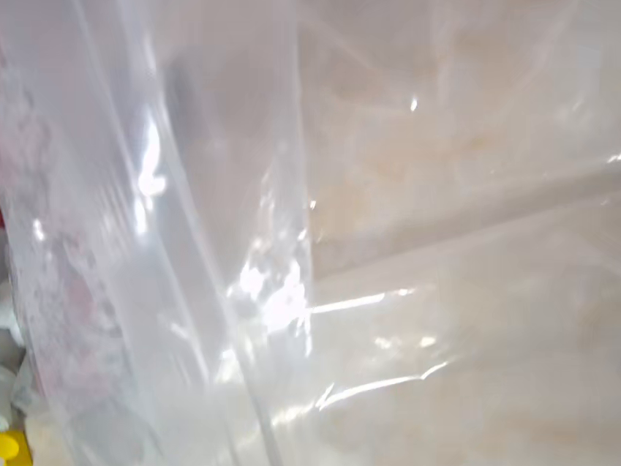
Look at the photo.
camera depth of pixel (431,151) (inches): 11.2
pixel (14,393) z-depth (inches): 22.0
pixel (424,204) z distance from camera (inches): 10.9
